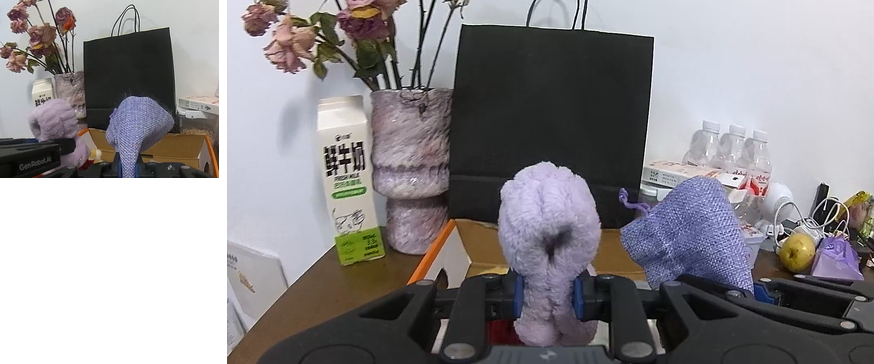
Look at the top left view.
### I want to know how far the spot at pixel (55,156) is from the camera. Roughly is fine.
approximately 0.11 metres

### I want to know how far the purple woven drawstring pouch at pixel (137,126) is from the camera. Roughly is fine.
approximately 0.13 metres

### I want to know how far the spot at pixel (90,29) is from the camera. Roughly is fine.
approximately 0.56 metres

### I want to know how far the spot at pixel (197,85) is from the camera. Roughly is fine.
approximately 0.42 metres

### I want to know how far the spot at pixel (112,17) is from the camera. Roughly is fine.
approximately 0.51 metres

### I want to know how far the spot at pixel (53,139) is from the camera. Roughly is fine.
approximately 0.16 metres

